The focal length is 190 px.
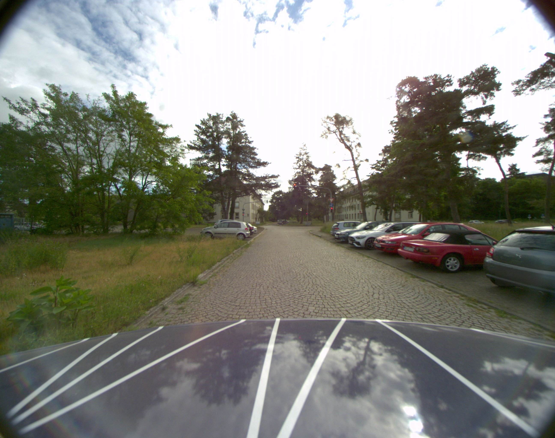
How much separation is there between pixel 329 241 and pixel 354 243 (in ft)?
15.0

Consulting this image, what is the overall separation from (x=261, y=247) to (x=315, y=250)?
10.9 ft

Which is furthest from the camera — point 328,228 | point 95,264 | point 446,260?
point 328,228

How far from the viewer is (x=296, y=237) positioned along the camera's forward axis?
18088 mm

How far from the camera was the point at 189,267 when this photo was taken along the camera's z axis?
594 cm

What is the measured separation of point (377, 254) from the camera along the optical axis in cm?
965

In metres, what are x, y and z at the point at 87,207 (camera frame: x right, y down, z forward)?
(-14.22, -1.05, 14.50)

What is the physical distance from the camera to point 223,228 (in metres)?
16.1

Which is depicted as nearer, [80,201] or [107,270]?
[107,270]

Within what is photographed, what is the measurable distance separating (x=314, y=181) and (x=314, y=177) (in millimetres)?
8458

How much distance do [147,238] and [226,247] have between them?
19.2 feet

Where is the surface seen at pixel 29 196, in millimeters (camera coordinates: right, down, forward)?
(-12606, -1265, 9869)

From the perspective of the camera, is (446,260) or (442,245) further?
(442,245)

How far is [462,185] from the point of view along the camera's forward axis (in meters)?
14.0

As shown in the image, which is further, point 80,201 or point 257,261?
point 80,201

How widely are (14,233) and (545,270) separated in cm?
2031

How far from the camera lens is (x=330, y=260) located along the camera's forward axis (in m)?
8.07

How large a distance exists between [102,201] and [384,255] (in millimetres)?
18471

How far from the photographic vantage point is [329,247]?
1212 cm

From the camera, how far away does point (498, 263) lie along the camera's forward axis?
415cm

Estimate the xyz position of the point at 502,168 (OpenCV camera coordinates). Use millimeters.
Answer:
(36339, -8561, 31706)

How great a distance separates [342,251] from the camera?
10.9 metres

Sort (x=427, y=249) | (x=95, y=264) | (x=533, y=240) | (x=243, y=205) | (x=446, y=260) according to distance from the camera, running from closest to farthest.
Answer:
(x=533, y=240)
(x=446, y=260)
(x=427, y=249)
(x=95, y=264)
(x=243, y=205)
